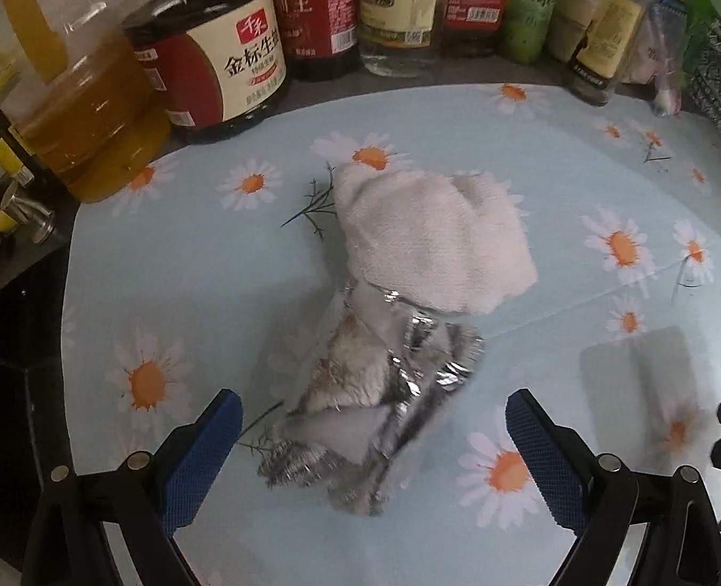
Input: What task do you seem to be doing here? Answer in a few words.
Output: Clearing or tidying the table
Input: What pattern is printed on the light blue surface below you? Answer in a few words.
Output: White daisies with orange centres
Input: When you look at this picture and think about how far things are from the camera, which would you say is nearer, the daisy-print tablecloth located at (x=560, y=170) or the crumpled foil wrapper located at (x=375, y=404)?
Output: the crumpled foil wrapper
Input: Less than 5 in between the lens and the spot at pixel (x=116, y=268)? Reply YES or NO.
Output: NO
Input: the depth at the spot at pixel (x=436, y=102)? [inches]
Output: 8.3 in
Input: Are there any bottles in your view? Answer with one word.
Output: Yes
